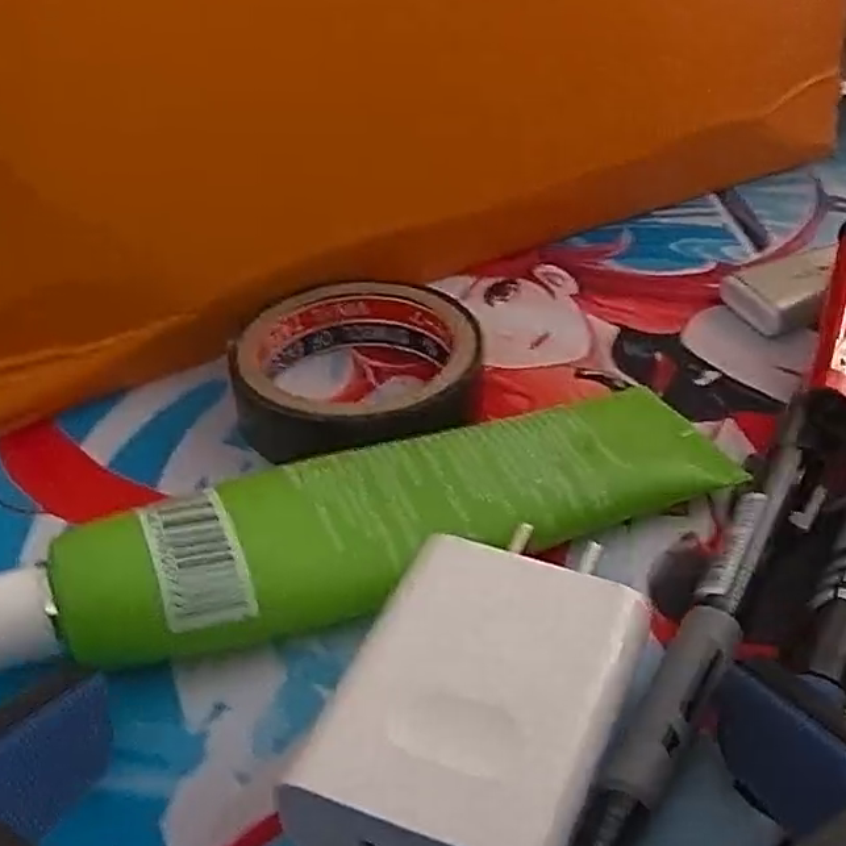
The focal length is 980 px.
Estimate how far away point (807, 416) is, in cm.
18.9
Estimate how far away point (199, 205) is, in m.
0.21
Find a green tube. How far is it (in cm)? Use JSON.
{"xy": [311, 545], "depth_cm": 16.9}
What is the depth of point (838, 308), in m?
0.21
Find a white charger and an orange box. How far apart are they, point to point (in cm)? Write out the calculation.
White charger: pixel (442, 776), depth: about 12.4 cm
Orange box: pixel (201, 82), depth: about 19.3 cm
Gap in the image plane: about 12.9 cm
Depth gap = 19.3 - 12.4 = 6.9 cm
Distance = sqrt(gap in the image plane^2 + depth gap^2) = sqrt(12.9^2 + 6.9^2) = 14.6 cm
